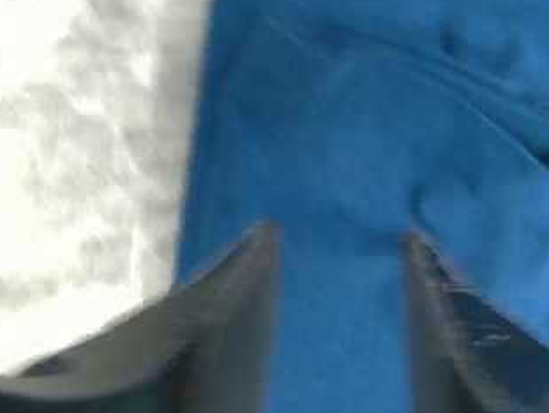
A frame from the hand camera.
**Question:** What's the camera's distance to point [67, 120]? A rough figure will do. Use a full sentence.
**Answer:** The range from the camera to point [67, 120] is 20 cm.

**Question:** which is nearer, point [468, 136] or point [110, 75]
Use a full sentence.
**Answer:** Weighing point [468, 136] against point [110, 75] for camera distance, the nearer is point [110, 75].

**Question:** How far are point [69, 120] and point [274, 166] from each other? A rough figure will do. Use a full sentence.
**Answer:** Taking depth into account, point [69, 120] and point [274, 166] are 6 cm apart.

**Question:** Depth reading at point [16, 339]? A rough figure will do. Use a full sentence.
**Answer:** Point [16, 339] appears at a camera distance of 22 cm.

